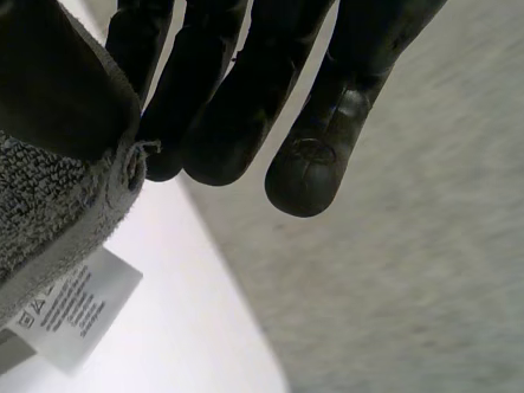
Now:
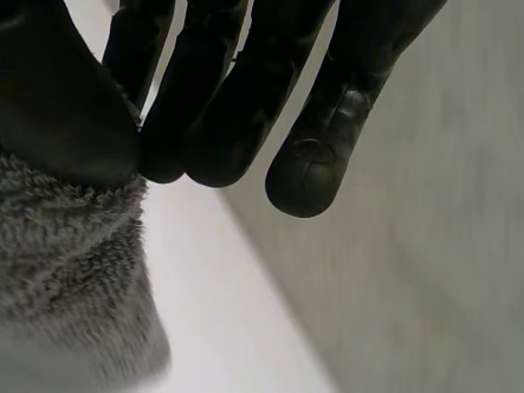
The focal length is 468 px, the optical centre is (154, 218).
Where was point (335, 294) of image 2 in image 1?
[214, 219]
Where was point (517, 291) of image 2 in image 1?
[347, 218]
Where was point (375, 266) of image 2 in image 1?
[245, 196]
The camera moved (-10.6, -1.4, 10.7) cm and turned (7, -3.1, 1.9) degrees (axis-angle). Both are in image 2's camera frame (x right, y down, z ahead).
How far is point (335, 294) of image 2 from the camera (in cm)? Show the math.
Match in image 1: (214, 219)
Lens distortion: small
Corrected for the turn = (214, 219) rotated by (-7, 3.1, -1.9) degrees = (241, 274)
Shift in x = 241 - 335 = -94 px
Pixels from centre = 241 - 154 = 87 px
Depth = (focal length * move right - pixels from centre * move ahead) / shift = (468 * (-10.6) - 87 * 10.7) / (-94) = (-4960.8 - 930.9) / (-94) = -5891.7 / (-94) = 62.7 cm
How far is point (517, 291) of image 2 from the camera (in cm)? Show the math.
Match in image 1: (347, 218)
Lens distortion: too large to triangulate
Estimated depth ~ 52.1 cm
